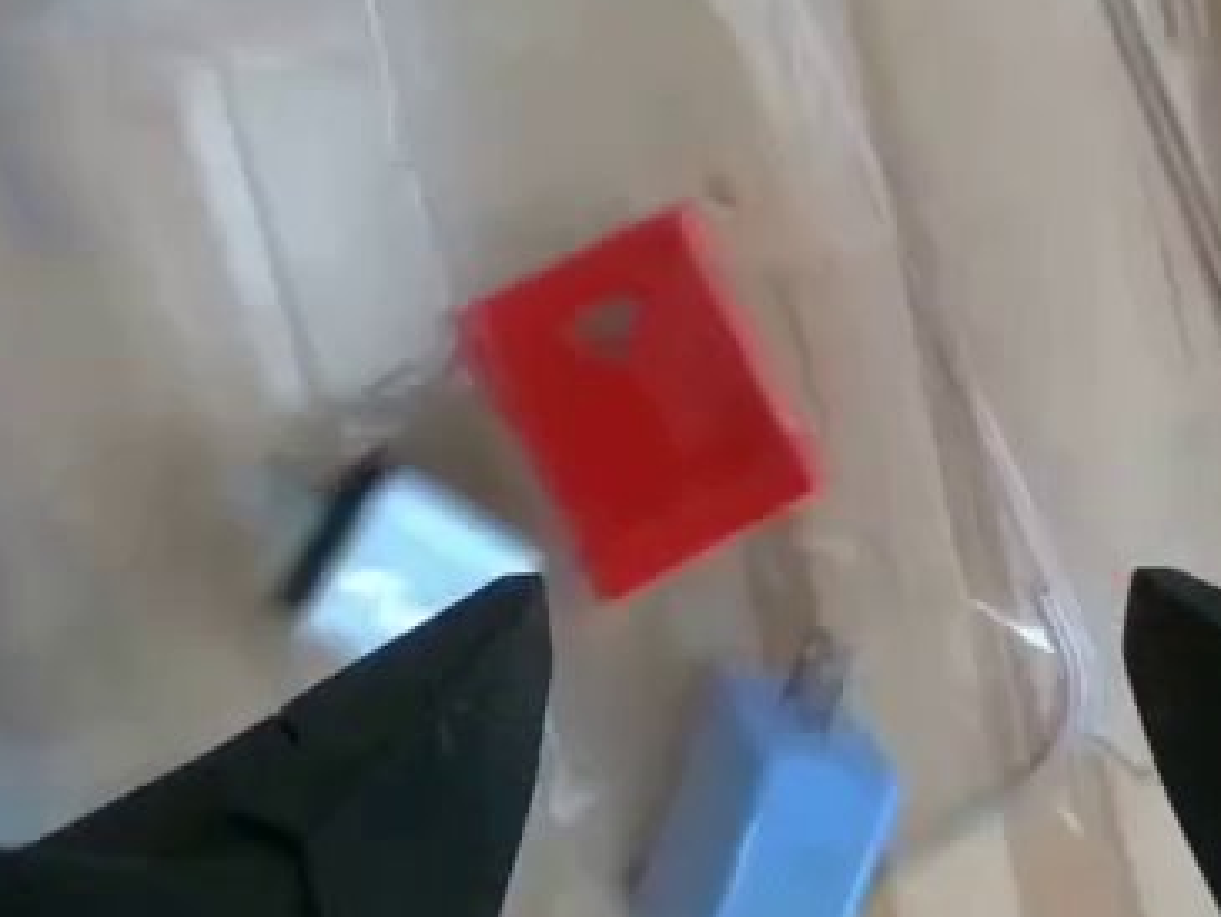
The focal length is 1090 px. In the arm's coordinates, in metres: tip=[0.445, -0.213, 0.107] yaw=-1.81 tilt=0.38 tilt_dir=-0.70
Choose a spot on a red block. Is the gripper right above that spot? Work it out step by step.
Red block: pixel (637, 443)
Where the gripper would land: (740, 523)
Offset right in the picture ≈ -0.018 m
Offset up in the picture ≈ 0.014 m
Picture right, in the arm's axes = (cos(yaw), sin(yaw)) = (cos(-1.81), sin(-1.81)) = (-0.237, -0.972)
Picture up, in the arm's axes = (-sin(yaw), cos(yaw)) = (0.972, -0.237)
Move = offset right × picture right + offset up × picture up = -0.018 × (-0.237, -0.972) + 0.014 × (0.972, -0.237) = (0.018, 0.014) m
Target = tip + move = (0.445, -0.213) + (0.018, 0.014) = (0.463, -0.199) m
Length of the move = √(0.018² + 0.014²) = 0.023 m
Lined up (within 0.02 m)? 0.023 ≥ 0.02, so no
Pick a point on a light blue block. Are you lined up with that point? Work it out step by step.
Light blue block: pixel (771, 821)
Where the gripper would land: (740, 523)
Offset right in the picture ≈ 0.003 m
Offset up in the picture ≈ -0.046 m
Picture right, in the arm's axes = (cos(yaw), sin(yaw)) = (cos(-1.81), sin(-1.81)) = (-0.237, -0.972)
Picture up, in the arm's axes = (-sin(yaw), cos(yaw)) = (0.972, -0.237)
Move = offset right × picture right + offset up × picture up = 0.003 × (-0.237, -0.972) + (-0.046) × (0.972, -0.237) = (-0.045, 0.008) m
Target = tip + move = (0.445, -0.213) + (-0.045, 0.008) = (0.400, -0.205) m
Length of the move = √((-0.045)² + 0.008²) = 0.046 m
Lined up (within 0.02 m)? 0.046 ≥ 0.02, so no
